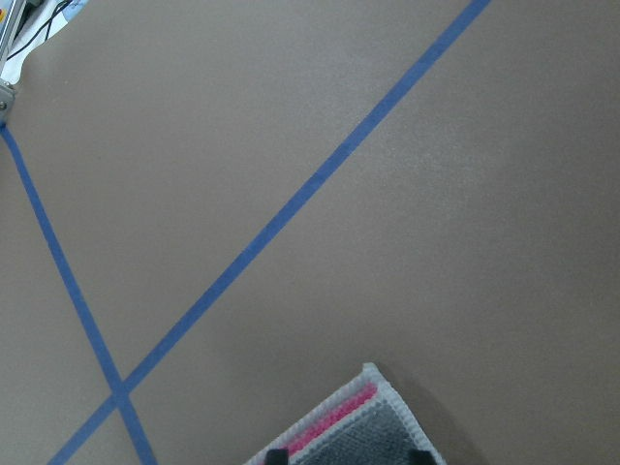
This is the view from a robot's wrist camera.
| point (549, 228) → point (612, 187) length (cm) | 3.1 |
| point (242, 333) depth estimate (cm) | 25.5 |
| depth to point (549, 228) (cm) | 20.0 |
| farther from lens, point (372, 39) or point (418, 165) | point (372, 39) |
| distance between point (98, 270) and point (168, 319) (cm) | 8.7 |
| point (372, 39) / point (242, 333) distance (cm) | 20.0 |
| point (98, 270) camera distance (cm) | 33.3 |
| lens-to-point (612, 187) distance (cm) | 19.4 |
